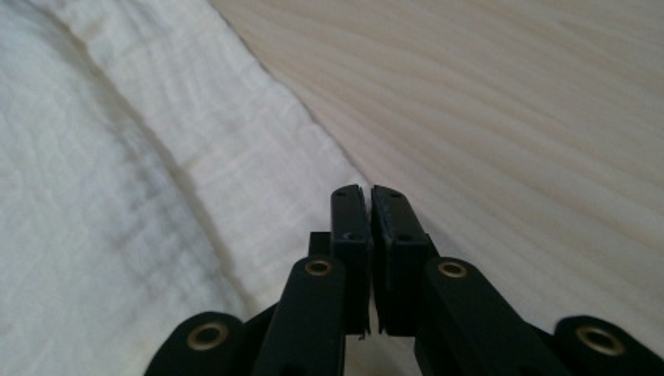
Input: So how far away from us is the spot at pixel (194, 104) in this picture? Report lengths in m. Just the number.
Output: 0.149
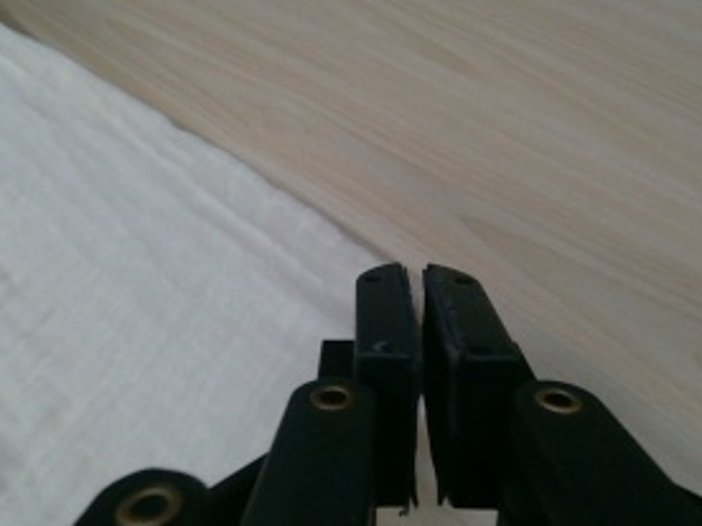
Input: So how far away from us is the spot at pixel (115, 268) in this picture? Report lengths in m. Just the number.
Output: 0.172
